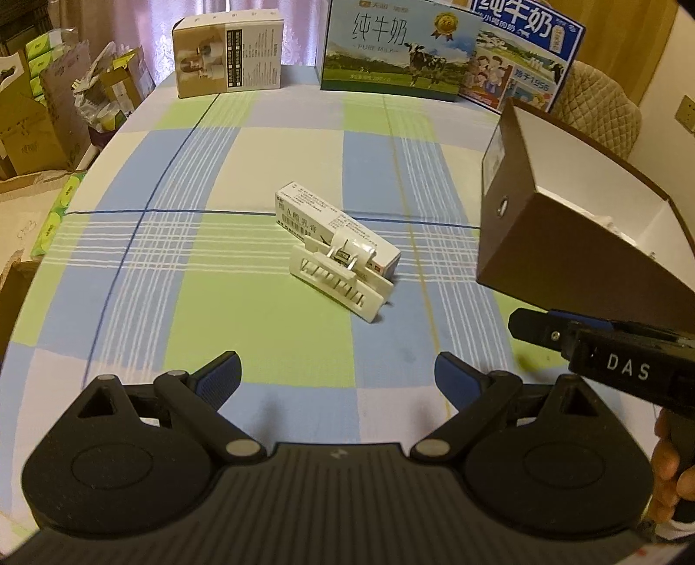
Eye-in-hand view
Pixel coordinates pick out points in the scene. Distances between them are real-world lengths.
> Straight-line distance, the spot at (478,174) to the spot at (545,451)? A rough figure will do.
435 millimetres
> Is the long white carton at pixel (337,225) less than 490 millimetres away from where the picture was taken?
yes
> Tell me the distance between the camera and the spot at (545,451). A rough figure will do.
51 millimetres
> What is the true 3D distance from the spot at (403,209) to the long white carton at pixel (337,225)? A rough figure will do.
111 millimetres
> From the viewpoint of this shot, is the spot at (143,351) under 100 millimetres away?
no
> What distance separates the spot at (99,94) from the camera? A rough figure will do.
707 millimetres
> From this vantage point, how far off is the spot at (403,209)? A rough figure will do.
348 millimetres
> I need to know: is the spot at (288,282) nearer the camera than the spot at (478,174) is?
yes
